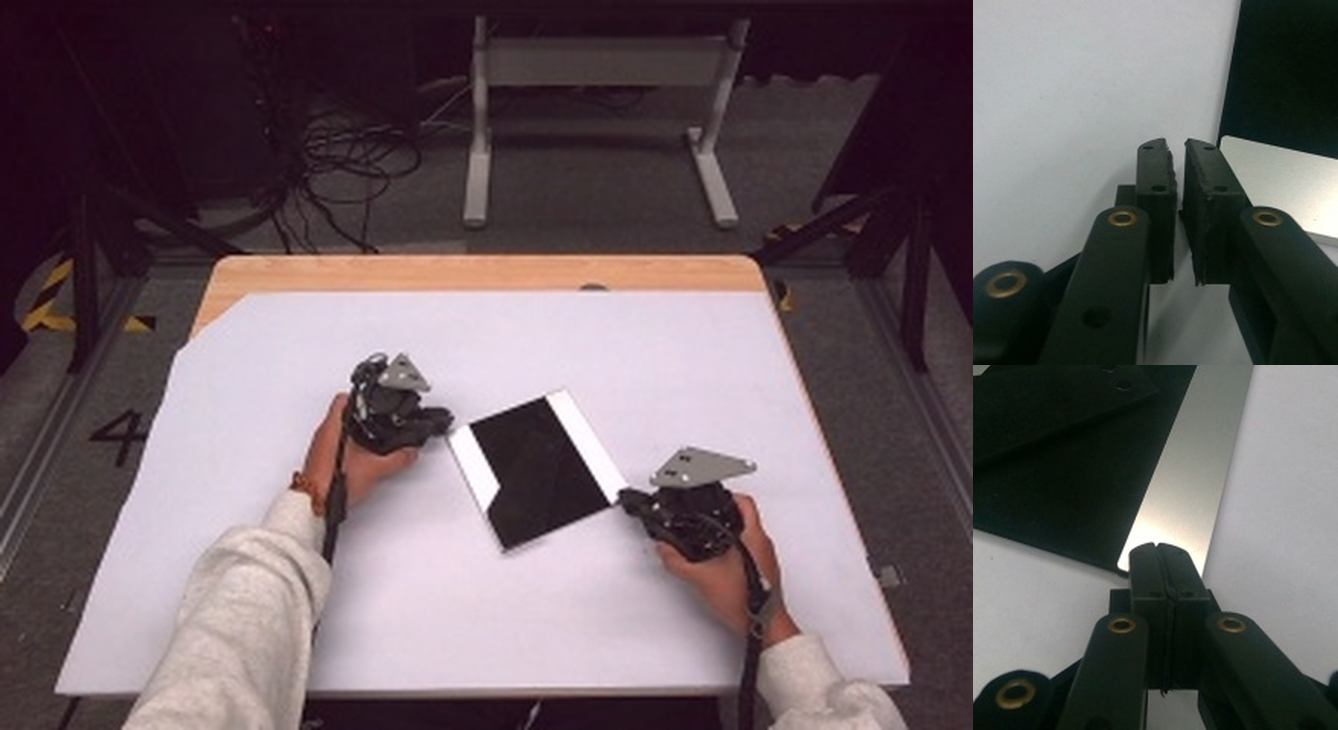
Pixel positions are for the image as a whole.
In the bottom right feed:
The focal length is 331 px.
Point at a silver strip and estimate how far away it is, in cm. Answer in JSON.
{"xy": [1188, 493], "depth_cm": 13.4}
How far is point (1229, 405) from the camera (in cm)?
16.4
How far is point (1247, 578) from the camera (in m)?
0.116
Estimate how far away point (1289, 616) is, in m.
0.110
